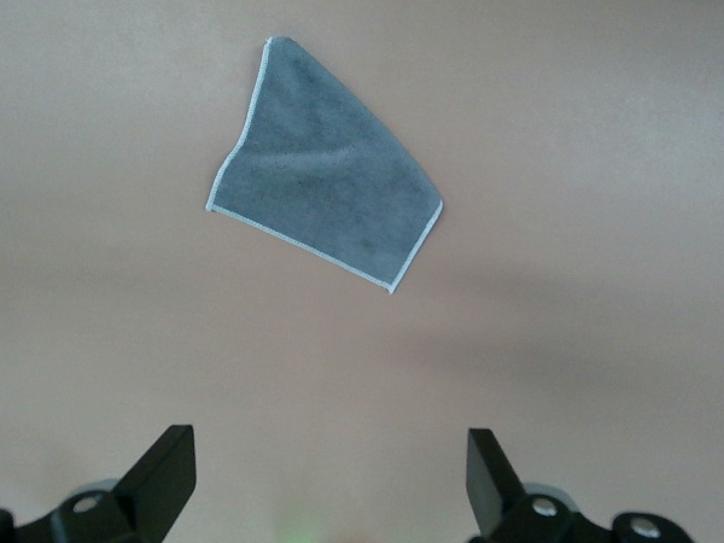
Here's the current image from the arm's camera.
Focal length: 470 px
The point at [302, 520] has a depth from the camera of 65.3 cm.
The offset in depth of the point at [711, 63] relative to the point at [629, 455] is -12.4 cm.
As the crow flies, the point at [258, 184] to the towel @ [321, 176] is 7.2 cm.
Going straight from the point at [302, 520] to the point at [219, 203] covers 45.0 cm.
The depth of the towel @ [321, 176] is 53.0 cm.
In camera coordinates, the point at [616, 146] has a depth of 51.9 cm.
